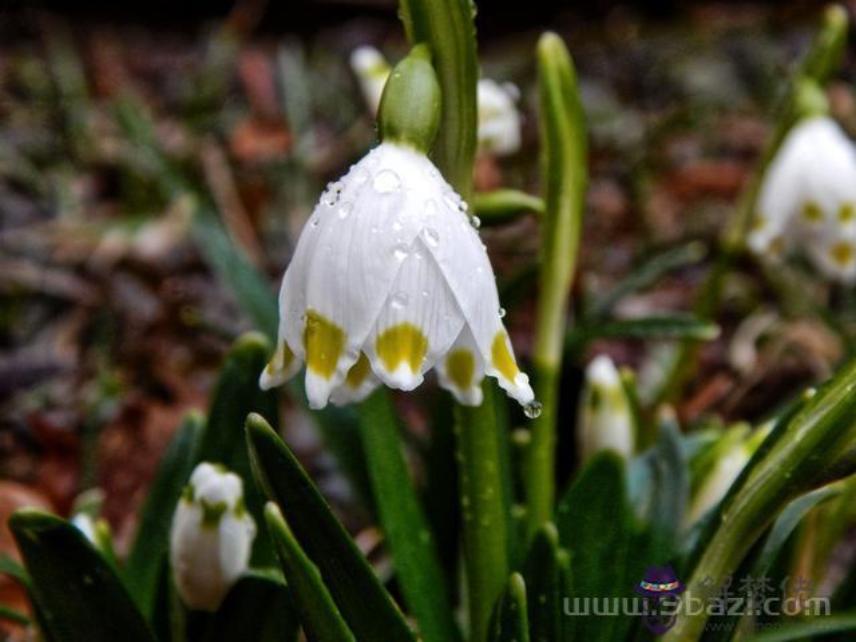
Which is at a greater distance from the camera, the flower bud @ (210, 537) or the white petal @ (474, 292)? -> My answer is the flower bud.
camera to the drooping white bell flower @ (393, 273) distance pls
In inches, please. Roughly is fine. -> Depth: 5 in.
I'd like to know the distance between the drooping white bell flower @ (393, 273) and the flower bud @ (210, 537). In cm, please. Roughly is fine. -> About 4 cm apart.
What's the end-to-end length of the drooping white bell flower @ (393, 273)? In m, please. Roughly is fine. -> 0.03 m, roughly.
